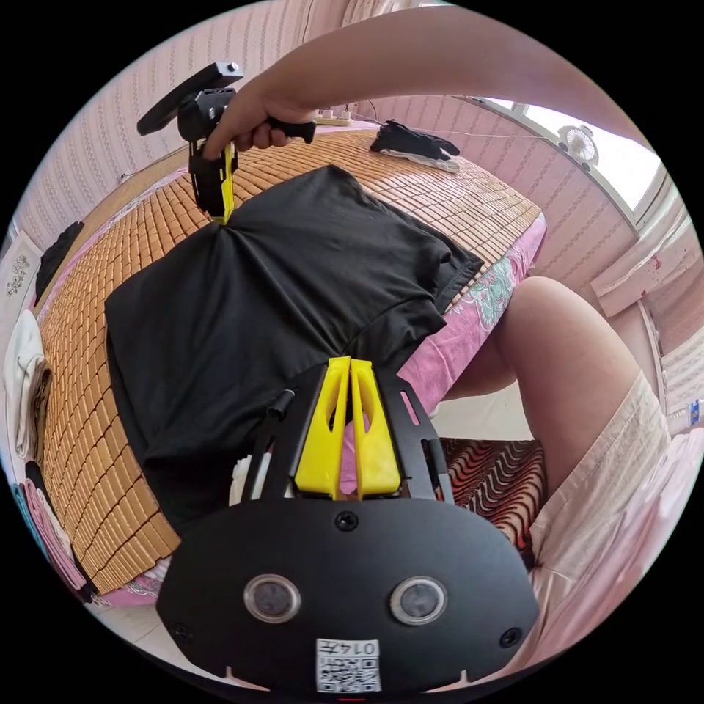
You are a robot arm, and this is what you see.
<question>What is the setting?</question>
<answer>It is a bedroom with pink patterned walls.</answer>
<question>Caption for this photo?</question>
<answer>Handling fabric with hand-held grippers</answer>
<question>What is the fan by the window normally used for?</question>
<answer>Moving air to cool people</answer>
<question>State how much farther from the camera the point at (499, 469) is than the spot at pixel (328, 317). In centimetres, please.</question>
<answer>5.4 cm</answer>
